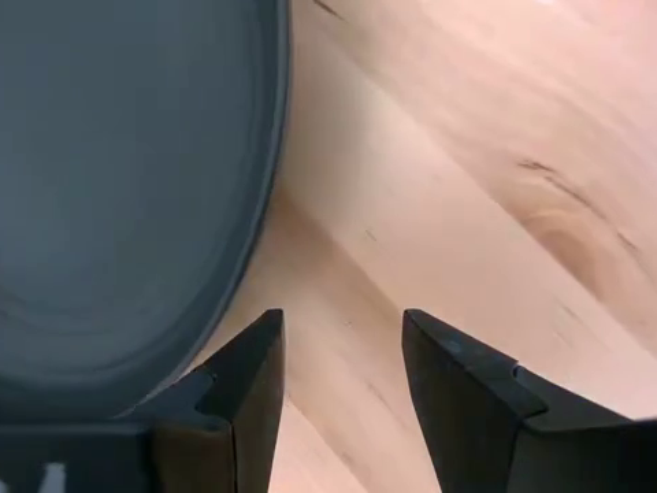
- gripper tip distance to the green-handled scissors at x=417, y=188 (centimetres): Not in view
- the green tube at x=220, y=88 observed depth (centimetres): Not found
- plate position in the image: x=65, y=192
